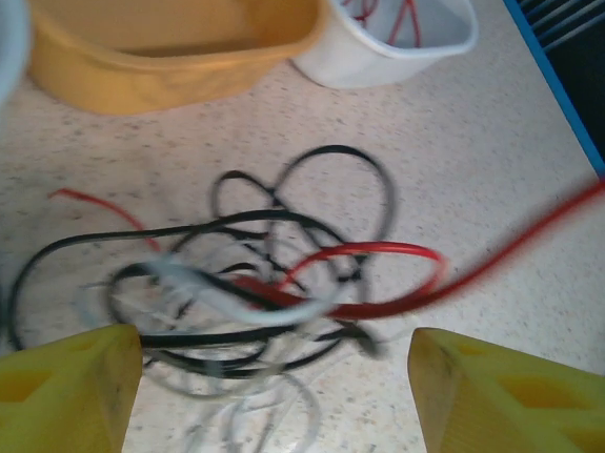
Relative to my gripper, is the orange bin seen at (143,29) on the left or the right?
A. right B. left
B. left
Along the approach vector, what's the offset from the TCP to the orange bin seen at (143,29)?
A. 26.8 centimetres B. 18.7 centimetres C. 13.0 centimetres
B. 18.7 centimetres
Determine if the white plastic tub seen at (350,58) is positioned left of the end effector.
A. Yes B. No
B. No
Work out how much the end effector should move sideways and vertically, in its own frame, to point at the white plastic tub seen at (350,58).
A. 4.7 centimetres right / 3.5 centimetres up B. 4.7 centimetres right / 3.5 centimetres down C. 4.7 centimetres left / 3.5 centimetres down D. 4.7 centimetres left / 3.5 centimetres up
A. 4.7 centimetres right / 3.5 centimetres up
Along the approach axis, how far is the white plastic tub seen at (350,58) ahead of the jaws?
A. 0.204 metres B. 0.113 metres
A. 0.204 metres
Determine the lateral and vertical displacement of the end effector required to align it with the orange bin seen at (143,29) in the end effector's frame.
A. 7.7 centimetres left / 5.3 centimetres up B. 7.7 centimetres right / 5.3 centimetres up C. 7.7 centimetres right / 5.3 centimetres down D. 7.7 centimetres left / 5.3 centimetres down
A. 7.7 centimetres left / 5.3 centimetres up
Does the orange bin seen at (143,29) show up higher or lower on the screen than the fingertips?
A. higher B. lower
A. higher
